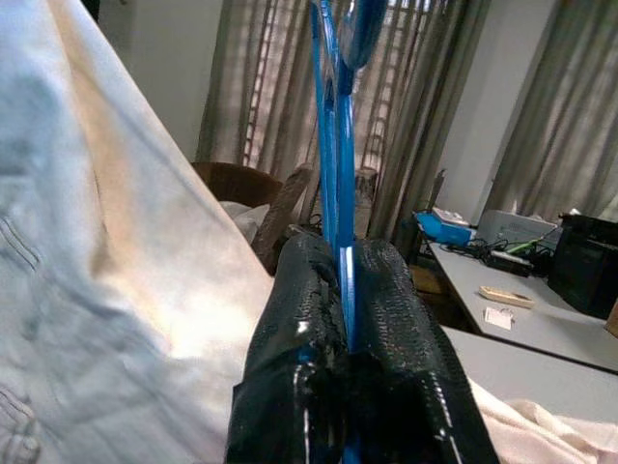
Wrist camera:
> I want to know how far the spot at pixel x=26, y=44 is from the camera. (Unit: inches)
Estimated at 7.6 in.
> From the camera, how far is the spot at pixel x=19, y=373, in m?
About 0.228 m from the camera.
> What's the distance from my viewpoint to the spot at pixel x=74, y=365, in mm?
210 mm.
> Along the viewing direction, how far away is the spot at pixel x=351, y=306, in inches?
I'd estimate 2.8 in.
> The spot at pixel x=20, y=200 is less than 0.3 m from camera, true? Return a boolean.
True
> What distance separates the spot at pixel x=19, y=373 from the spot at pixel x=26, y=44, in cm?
roughly 18.2 cm
